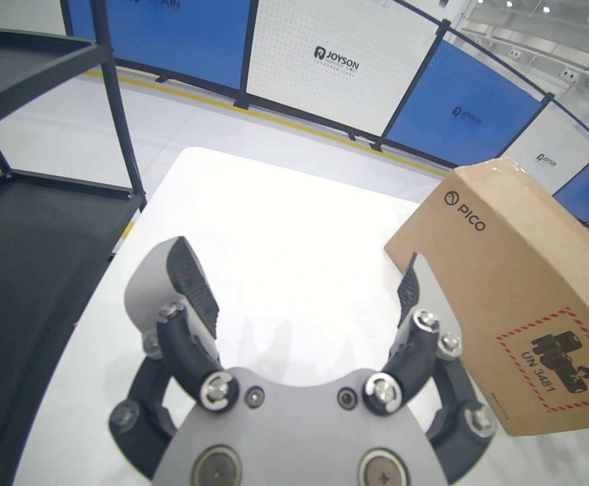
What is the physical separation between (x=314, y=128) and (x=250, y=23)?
100.6 cm

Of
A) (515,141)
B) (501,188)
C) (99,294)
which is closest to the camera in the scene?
(99,294)

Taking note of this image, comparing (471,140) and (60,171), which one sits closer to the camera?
(60,171)

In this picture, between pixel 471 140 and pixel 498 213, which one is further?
pixel 471 140

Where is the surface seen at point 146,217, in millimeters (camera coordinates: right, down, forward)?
(-208, -34, 288)

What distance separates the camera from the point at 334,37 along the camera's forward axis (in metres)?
1.75

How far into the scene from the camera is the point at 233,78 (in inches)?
77.67

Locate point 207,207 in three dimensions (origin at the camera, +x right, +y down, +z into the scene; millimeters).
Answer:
(-143, -55, 333)

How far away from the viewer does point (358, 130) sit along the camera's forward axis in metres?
2.34

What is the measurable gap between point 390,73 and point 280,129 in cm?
112.7

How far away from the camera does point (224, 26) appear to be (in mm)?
1668

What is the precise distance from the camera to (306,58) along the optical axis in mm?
1867

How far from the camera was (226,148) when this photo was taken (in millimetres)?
1592

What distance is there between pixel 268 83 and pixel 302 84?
319 millimetres

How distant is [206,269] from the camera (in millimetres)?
270

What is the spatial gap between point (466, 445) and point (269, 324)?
215mm

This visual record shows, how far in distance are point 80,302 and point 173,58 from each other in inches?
91.78

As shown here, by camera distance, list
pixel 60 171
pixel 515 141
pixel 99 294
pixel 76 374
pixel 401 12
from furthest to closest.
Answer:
1. pixel 515 141
2. pixel 401 12
3. pixel 60 171
4. pixel 99 294
5. pixel 76 374

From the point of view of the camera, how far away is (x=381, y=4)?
1.58 metres

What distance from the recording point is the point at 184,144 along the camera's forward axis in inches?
57.87

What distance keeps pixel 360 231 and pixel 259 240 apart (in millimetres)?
189

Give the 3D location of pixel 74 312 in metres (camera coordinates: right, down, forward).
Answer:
(-0.433, 0.132, 0.391)
